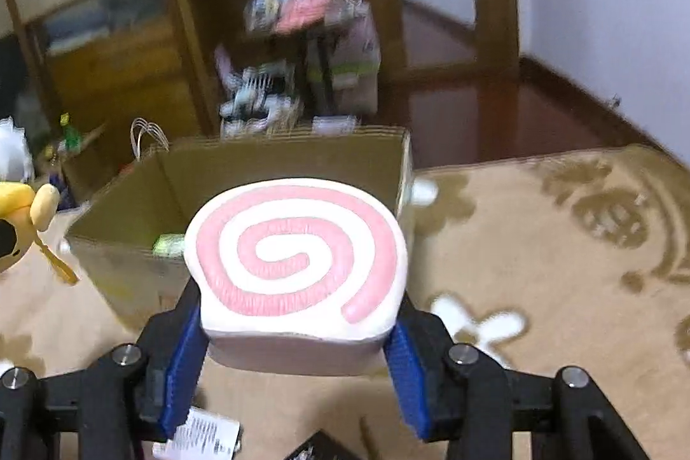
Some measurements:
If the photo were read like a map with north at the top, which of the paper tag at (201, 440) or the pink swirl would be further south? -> The paper tag.
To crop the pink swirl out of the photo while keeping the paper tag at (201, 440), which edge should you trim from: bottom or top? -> Top.
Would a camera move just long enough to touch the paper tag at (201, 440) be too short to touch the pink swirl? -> No.
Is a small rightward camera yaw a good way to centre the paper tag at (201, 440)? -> No.
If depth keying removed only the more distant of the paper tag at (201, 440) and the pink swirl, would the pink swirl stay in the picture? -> Yes.
